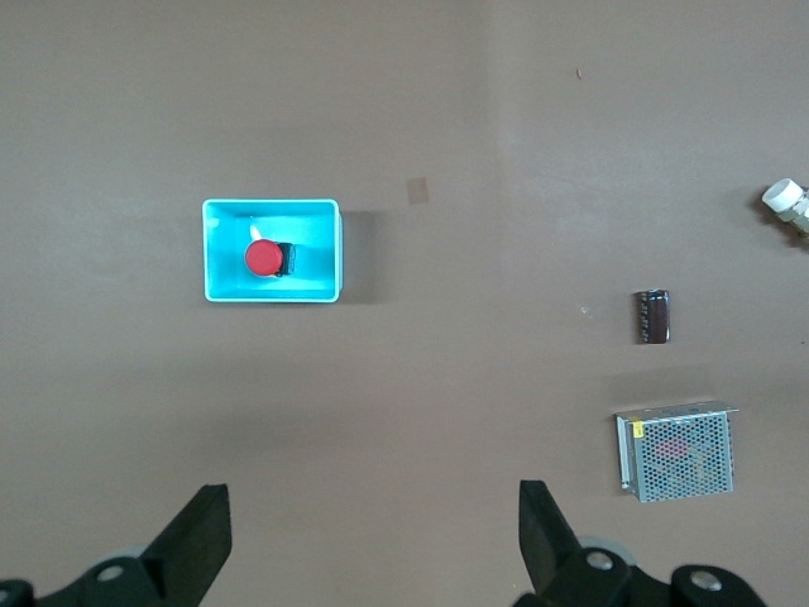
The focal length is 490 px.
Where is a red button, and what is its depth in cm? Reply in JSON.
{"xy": [266, 256], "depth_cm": 51.0}
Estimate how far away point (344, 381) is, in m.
0.598
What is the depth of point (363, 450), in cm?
60.5
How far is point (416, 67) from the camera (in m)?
0.565
